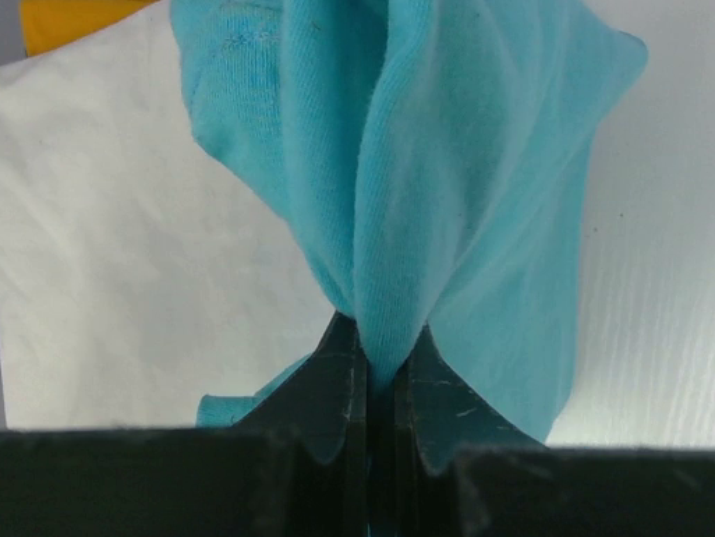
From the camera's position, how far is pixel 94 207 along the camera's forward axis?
12.29 inches

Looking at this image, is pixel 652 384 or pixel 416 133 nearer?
pixel 416 133

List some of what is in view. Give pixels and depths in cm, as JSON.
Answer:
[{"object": "turquoise-blue t-shirt", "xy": [436, 148], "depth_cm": 11.6}, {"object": "folded white t-shirt", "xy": [102, 274], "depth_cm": 30.9}]

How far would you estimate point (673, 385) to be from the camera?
0.942 feet

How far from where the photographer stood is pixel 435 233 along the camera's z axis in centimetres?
11.7

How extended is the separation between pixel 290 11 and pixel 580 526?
99 mm

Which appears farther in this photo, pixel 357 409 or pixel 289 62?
pixel 289 62

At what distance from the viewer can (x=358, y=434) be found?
7.9 centimetres

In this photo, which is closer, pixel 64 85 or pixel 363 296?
pixel 363 296

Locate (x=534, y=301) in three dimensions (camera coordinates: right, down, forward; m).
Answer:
(0.074, 0.014, 0.250)

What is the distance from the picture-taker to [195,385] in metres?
0.28

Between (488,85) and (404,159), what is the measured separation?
0.03 m

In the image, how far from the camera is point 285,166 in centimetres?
11.3

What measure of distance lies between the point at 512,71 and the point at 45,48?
0.32m

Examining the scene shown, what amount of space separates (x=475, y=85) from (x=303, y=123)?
0.121 feet

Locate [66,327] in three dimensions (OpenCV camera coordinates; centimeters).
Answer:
(-15.2, 3.0, 32.0)

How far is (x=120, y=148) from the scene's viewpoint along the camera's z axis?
0.30 meters

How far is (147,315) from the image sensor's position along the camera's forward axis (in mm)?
296
